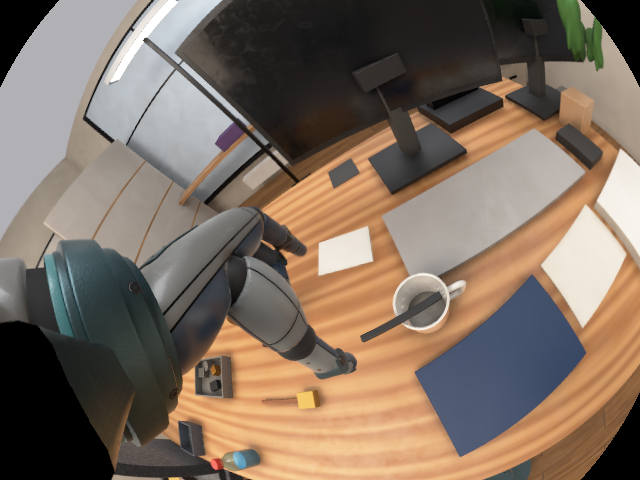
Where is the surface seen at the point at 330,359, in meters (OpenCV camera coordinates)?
(0.006, 0.066, 0.105)

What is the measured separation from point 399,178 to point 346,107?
0.226 meters

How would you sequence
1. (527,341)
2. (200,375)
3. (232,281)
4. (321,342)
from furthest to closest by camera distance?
(200,375)
(527,341)
(321,342)
(232,281)

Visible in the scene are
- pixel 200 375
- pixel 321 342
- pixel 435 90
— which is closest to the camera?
pixel 321 342

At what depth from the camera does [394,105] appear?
41.2 cm

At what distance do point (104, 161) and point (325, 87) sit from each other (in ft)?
7.754

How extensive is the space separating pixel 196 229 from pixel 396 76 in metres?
0.484

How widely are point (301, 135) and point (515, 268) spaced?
56.5cm

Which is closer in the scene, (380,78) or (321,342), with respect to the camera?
(321,342)

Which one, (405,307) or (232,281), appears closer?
(232,281)

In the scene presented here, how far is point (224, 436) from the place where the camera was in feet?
1.401

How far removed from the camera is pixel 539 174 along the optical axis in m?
0.285

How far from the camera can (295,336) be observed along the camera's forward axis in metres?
0.089

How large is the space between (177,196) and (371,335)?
2556 millimetres

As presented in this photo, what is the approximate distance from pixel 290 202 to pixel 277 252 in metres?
0.640

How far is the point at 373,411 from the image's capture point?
1.008ft

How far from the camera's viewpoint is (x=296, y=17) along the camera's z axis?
24.8cm

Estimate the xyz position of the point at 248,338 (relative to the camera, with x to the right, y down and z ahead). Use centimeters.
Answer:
(-21.7, 30.0, 57.8)

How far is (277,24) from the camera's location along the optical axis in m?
0.258

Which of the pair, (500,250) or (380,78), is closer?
(500,250)

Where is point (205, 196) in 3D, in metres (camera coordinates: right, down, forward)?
(-1.582, -0.601, 2.621)

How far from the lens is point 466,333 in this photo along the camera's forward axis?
11.47 inches

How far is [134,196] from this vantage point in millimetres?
1519
